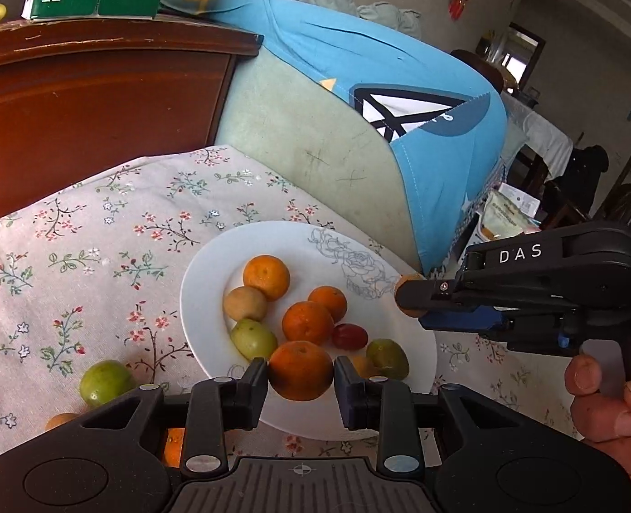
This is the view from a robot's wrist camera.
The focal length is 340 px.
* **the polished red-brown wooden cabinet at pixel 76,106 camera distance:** 23.0 centimeters
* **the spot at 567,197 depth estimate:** 153.2 centimeters
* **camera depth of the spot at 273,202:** 35.5 centimeters
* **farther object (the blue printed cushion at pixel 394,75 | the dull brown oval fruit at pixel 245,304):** the blue printed cushion
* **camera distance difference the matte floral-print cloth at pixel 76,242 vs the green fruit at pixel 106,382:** 8.6 centimeters
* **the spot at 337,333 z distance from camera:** 23.4 centimeters
